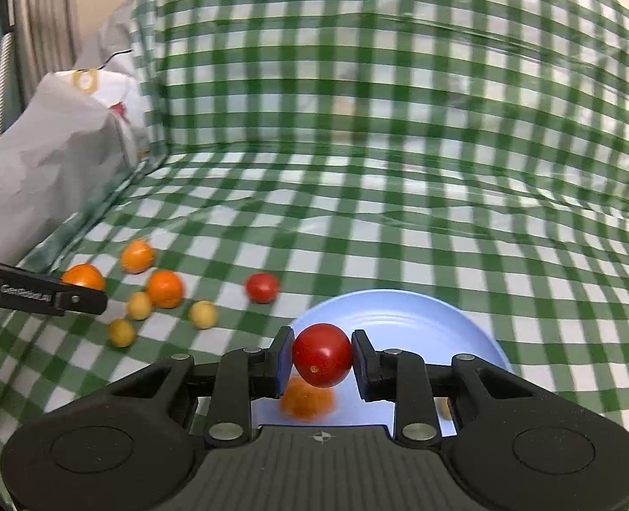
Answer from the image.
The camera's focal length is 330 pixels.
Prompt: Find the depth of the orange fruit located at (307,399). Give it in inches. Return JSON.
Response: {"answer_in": 8.6}

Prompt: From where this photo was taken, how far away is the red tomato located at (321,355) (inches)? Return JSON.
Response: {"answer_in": 5.0}

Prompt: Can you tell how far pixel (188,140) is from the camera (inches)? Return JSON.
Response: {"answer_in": 22.3}

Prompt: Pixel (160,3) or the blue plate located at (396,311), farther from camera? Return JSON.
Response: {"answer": "pixel (160,3)"}

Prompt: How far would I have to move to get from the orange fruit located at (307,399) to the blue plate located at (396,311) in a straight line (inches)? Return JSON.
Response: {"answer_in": 4.7}

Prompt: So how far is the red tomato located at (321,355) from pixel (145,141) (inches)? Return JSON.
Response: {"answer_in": 22.0}

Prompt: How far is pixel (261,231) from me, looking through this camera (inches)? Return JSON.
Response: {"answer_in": 15.6}

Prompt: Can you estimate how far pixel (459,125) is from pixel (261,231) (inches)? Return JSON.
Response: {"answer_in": 14.3}

